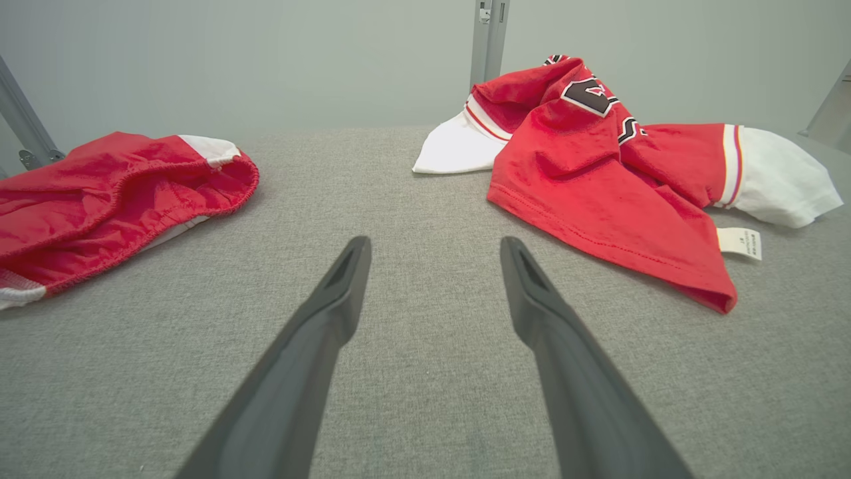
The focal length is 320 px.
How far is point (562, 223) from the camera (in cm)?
25.2
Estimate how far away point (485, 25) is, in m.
0.666
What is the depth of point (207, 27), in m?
0.614
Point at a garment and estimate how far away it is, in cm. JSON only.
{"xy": [96, 207], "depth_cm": 24.3}
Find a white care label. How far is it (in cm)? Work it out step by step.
Pixel: (740, 240)
Opposite edges: (718, 236), (760, 246)
Apparent span = √((760 - 718)² + (246 - 236)²) = 43 px
Actual span ≈ 3.1 cm
Distance = focal length · actual span / apparent span = 320 · 3.1 / 43 = 23.1 cm
